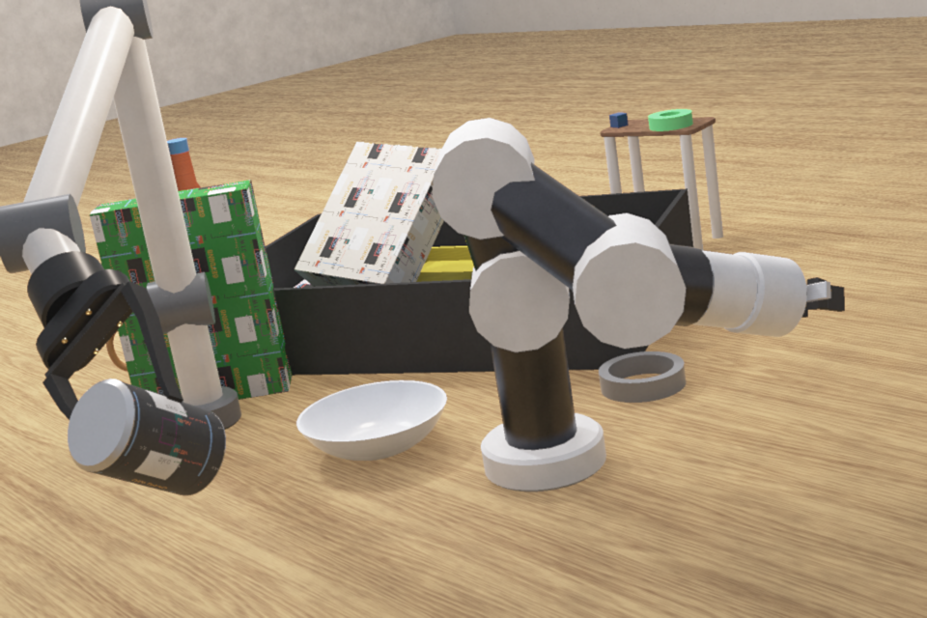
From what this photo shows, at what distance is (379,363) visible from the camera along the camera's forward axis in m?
1.711

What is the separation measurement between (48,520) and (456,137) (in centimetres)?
61.3

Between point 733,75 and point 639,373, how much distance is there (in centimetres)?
213.6

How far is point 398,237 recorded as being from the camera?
1745mm

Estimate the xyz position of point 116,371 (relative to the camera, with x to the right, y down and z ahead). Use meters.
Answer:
(-0.498, 0.089, 1.901)

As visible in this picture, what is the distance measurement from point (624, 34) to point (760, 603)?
391.5 centimetres

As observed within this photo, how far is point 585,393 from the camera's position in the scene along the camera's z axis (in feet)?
5.058

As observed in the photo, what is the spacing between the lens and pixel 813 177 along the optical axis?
234.8 cm

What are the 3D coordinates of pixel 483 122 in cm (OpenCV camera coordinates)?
(1.9, -18.3, 129.6)

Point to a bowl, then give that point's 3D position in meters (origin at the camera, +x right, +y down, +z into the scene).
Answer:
[373,419], at (-0.105, 0.128, 1.537)

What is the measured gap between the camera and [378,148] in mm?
1849

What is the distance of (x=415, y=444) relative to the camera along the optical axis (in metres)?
1.475

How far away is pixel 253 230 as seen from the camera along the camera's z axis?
1640mm

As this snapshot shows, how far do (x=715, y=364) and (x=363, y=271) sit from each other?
18.85 inches

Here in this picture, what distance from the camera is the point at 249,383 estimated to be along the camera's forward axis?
5.574 ft

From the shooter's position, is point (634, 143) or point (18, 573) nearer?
point (18, 573)

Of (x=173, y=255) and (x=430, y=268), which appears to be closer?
(x=173, y=255)

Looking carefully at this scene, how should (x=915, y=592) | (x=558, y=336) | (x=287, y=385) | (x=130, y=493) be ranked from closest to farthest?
(x=915, y=592) < (x=558, y=336) < (x=130, y=493) < (x=287, y=385)
